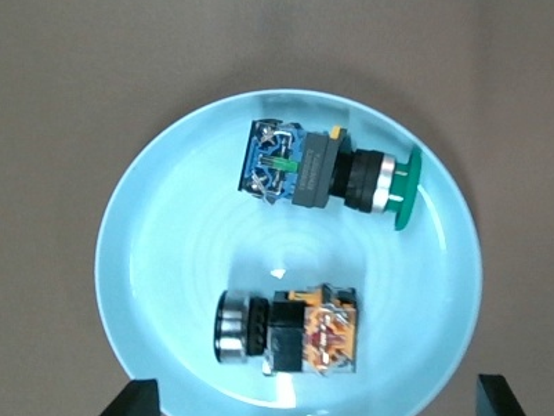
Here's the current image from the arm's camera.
Relative to the gripper, the orange switch is on the left.
Relative to the gripper, the blue plate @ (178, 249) is on the left.
From the wrist cam's viewpoint, getting the tool on the blue plate means going up.
